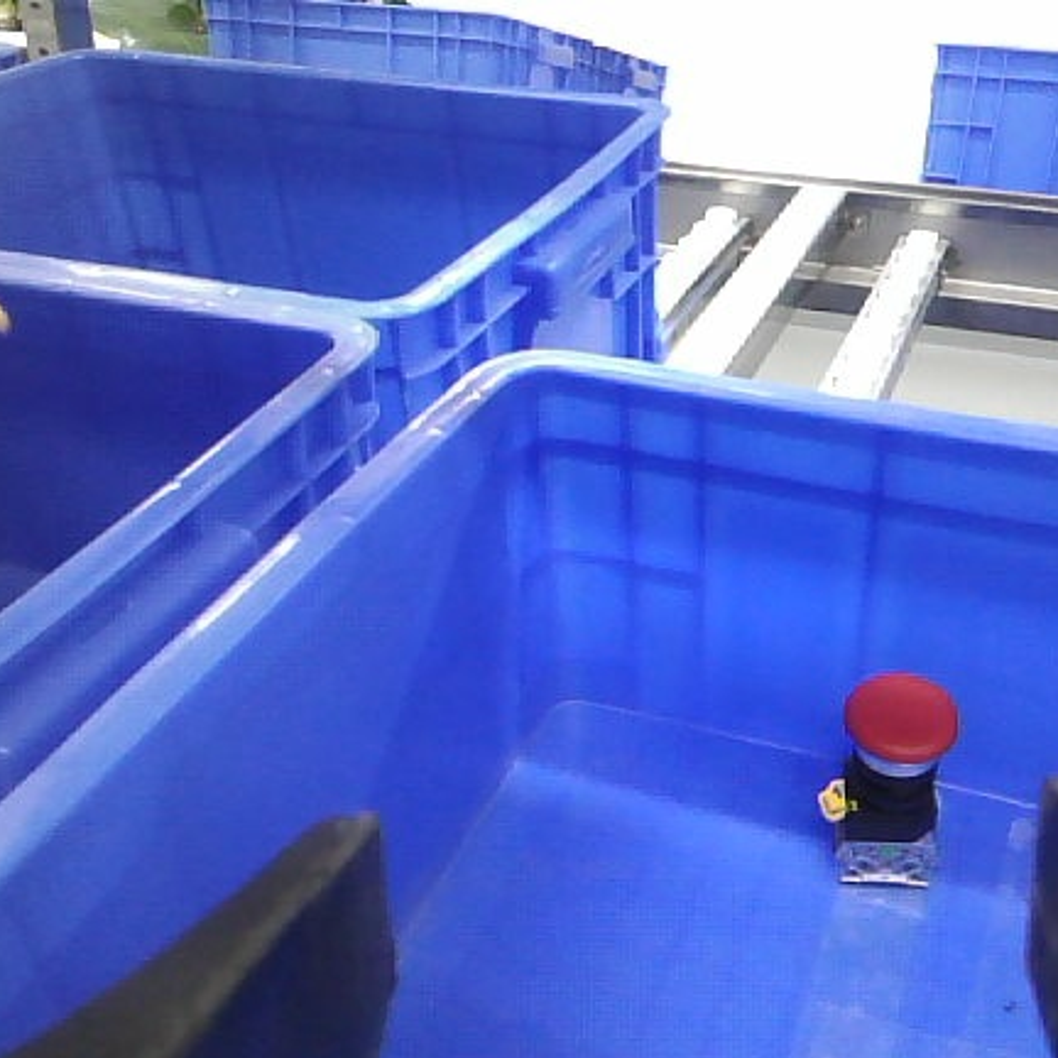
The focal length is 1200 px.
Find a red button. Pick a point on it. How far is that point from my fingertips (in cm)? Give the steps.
Where the fingertips would meet: at (710, 888), depth: about 11.7 cm
Red button: at (902, 716), depth: about 39.0 cm
Forward = object depth - fingertip depth = 39.0 - 11.7 = 27.3 cm
Right of the fingertips: about 6.4 cm
Down from the fingertips: about 1.8 cm
Distance = sqrt(forward^2 + right^2 + down^2) = sqrt(27.3^2 + 6.4^2 + 1.8^2) = 28.1 cm
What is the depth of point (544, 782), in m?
0.466
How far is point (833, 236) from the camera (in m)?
0.951
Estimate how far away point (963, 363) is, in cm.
91.1
